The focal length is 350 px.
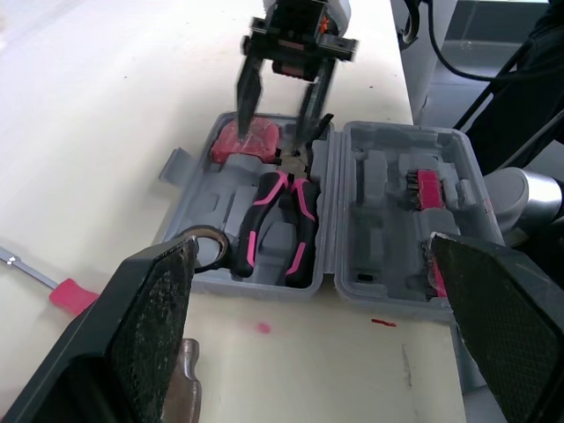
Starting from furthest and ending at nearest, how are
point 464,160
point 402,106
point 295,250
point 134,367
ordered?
1. point 402,106
2. point 464,160
3. point 295,250
4. point 134,367

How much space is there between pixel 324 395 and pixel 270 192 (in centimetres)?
14.7

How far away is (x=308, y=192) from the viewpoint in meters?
0.28

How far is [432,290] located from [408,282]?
0.053 ft

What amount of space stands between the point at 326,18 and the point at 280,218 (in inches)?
5.67

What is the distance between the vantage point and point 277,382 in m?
0.21

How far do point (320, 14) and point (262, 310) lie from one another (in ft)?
0.65

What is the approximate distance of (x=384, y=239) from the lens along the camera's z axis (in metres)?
0.26

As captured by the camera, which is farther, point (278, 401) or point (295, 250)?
point (295, 250)

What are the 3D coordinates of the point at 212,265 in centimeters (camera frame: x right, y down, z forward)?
(-5.1, 3.7, 24.2)

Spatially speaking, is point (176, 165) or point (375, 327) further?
point (176, 165)

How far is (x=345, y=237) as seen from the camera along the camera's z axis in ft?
0.83

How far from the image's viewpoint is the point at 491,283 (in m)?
0.07

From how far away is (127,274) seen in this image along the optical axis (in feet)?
0.23

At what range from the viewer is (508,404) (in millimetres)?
70

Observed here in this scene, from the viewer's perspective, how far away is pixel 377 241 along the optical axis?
0.860 feet

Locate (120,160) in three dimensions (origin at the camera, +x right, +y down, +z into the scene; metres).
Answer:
(-0.165, -0.052, 0.346)

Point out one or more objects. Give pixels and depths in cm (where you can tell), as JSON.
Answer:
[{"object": "red tape measure", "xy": [247, 140]}, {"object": "pliers", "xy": [300, 238], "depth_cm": 25.3}]
